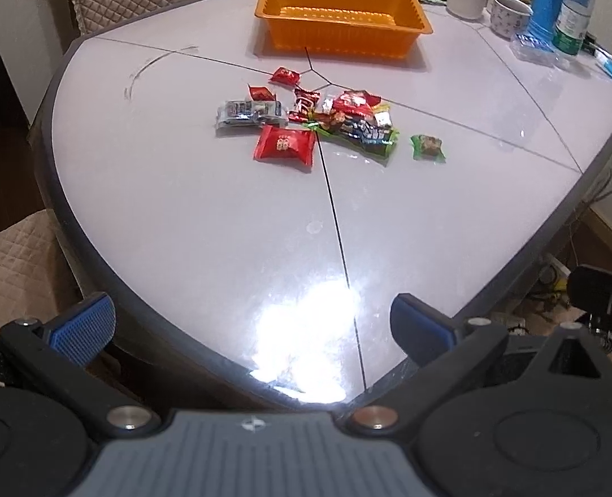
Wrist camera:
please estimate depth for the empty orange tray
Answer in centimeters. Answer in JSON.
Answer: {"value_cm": 58.2}
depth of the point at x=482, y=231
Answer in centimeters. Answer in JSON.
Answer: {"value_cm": 44.5}
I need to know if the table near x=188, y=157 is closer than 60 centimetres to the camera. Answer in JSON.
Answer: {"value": true}
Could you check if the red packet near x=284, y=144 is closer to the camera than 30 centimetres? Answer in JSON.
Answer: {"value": false}
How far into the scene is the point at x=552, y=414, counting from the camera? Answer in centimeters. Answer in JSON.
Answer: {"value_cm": 5.9}
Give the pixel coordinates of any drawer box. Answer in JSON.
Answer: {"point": null}
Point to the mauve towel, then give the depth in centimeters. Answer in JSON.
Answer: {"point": null, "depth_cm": null}
